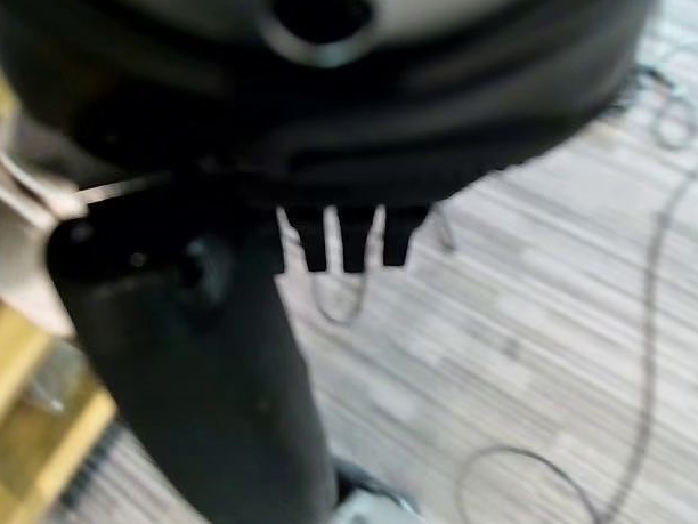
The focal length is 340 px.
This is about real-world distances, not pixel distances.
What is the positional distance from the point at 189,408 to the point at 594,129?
81.8 centimetres

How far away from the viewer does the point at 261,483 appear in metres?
0.08

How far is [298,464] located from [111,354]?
5.3 centimetres

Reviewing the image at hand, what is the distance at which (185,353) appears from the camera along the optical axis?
66mm

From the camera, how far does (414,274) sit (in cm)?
60.6

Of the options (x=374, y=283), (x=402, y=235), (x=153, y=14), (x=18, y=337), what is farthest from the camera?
(x=374, y=283)

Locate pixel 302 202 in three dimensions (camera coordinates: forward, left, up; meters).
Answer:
(0.064, 0.009, 0.011)

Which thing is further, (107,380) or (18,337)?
(18,337)

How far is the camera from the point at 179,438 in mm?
75

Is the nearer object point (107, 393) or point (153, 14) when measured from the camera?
point (153, 14)

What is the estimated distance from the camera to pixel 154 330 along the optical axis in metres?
0.06

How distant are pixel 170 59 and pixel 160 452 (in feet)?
0.26

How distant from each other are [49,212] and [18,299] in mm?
94

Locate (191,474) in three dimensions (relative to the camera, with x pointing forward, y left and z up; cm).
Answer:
(7.9, 3.7, -5.0)

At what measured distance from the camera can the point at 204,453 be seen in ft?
0.25

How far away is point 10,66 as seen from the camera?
46 millimetres

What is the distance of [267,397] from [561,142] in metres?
0.08

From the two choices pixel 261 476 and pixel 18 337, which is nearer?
pixel 261 476

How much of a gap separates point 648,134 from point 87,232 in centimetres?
86.7

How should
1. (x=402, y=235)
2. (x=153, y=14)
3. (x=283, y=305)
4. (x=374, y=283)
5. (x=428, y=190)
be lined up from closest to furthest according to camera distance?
(x=153, y=14)
(x=428, y=190)
(x=283, y=305)
(x=402, y=235)
(x=374, y=283)

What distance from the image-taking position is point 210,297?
64 mm

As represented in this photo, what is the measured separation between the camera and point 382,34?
45 mm

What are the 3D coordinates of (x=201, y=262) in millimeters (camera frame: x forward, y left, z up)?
(63, 27, 0)
